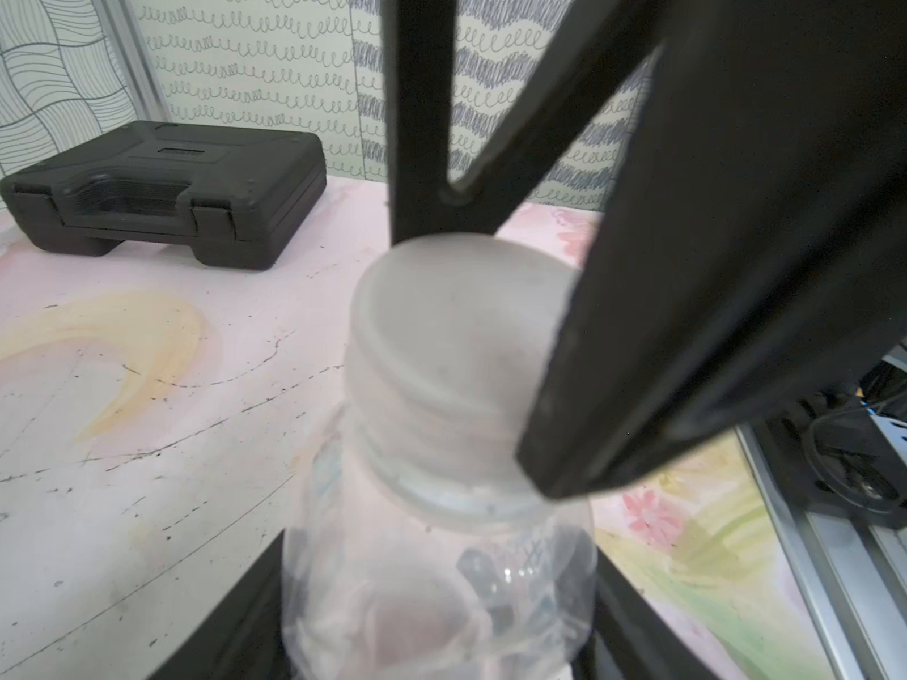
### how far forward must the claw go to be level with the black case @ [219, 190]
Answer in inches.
10.9 inches

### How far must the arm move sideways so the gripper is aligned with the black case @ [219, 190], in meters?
left 0.178 meters

